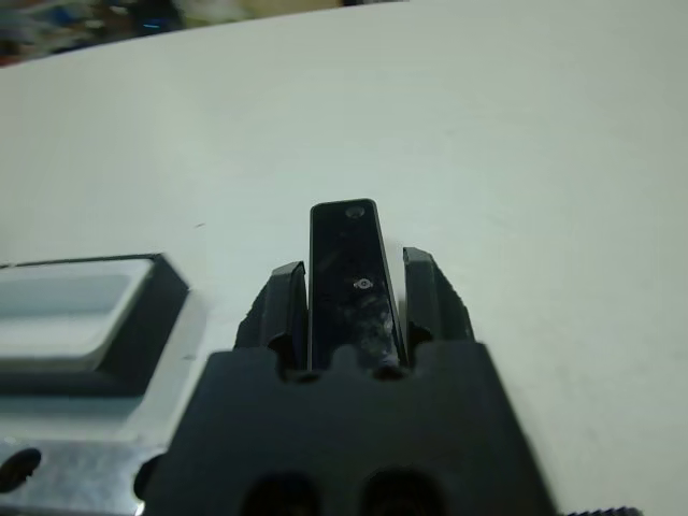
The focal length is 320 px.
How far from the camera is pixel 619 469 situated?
0.10 metres

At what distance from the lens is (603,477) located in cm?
10.5

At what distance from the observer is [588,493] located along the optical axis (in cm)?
10.3

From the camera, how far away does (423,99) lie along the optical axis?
0.25 meters

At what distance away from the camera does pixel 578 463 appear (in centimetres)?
10.8

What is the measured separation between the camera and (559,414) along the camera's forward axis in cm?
11.7

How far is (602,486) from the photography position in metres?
0.10

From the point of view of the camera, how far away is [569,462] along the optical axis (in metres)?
0.11
